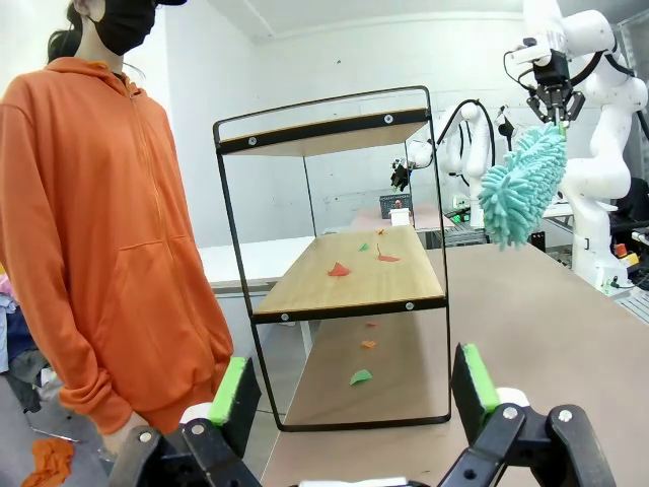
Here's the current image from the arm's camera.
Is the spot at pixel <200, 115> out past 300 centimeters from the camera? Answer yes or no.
no
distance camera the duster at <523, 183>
39.4 centimeters, roughly.
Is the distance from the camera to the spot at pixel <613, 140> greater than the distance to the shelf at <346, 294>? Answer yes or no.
yes
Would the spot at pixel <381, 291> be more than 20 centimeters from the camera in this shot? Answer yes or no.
yes
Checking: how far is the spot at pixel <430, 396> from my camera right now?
About 43.9 centimeters from the camera.
